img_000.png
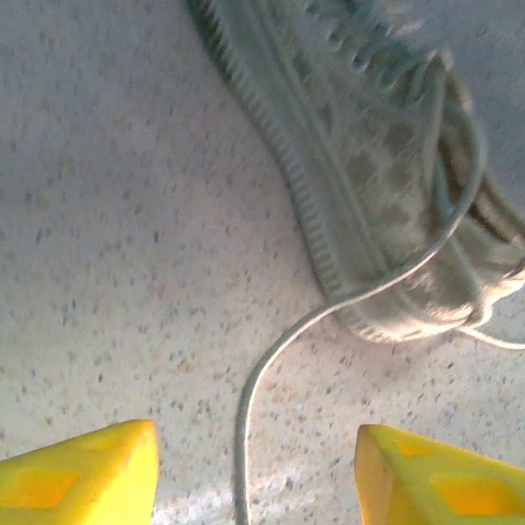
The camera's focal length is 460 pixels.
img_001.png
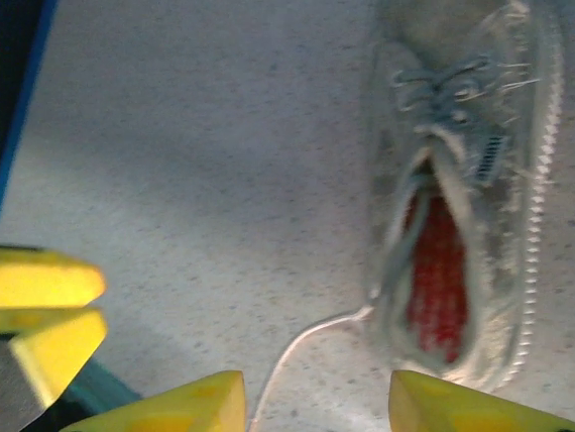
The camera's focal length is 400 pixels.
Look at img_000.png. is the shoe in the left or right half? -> right
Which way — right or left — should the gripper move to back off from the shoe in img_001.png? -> left
